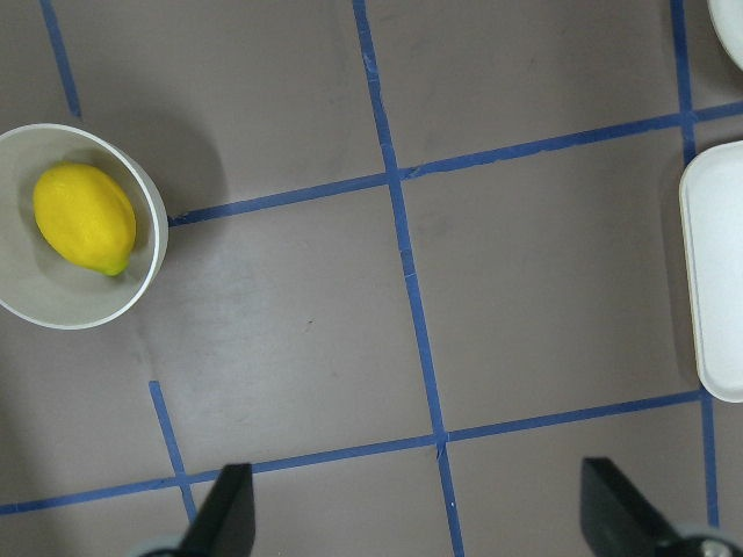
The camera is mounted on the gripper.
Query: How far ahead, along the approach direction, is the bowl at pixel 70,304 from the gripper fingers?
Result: 27.0 centimetres.
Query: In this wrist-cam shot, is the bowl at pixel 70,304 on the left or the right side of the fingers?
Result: Left.
